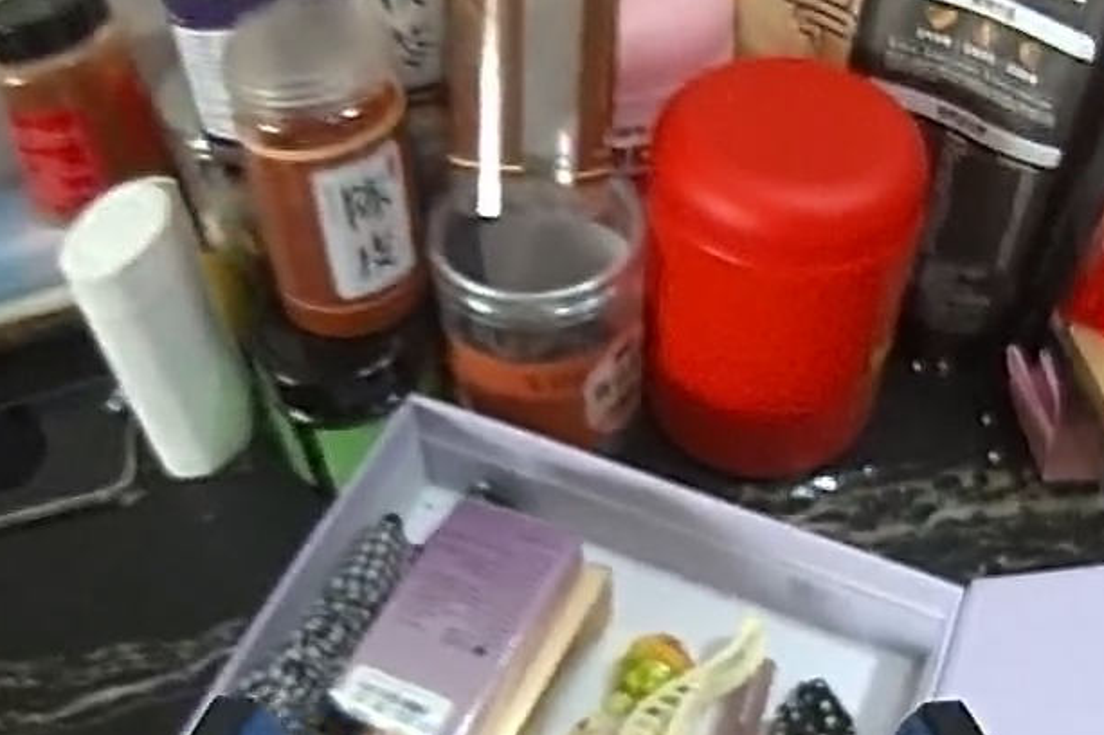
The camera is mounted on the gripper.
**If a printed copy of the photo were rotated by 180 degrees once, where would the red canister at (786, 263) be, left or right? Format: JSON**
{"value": "left"}

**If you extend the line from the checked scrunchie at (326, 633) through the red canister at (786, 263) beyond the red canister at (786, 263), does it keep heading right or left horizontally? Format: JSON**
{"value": "right"}

